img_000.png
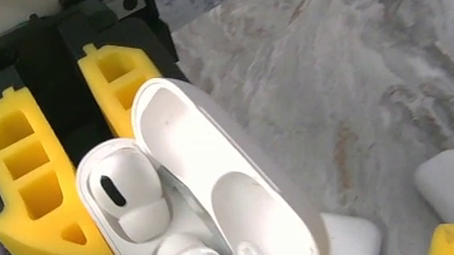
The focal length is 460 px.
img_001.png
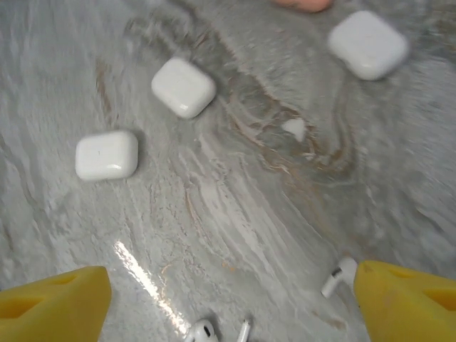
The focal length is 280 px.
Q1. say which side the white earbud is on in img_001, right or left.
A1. Right

